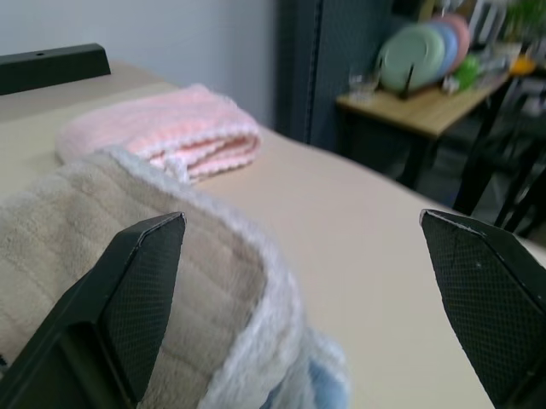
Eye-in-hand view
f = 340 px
(1) Could you estimate how far the spot at [130, 195] is from the camera?
Solution: 0.151 meters
(2) Give me the depth of the spot at [395, 187].
Solution: 0.297 meters
(3) From where this photo was taken, how far away is the spot at [214, 125]?
Solution: 0.313 meters
(4) Find out if the spot at [194, 115] is farther than 0.7 meters from the camera
Solution: no
(5) What's the depth to the spot at [31, 299]?
Solution: 0.118 meters
(6) Estimate how far from the lens the spot at [439, 245] is.
Solution: 0.092 meters
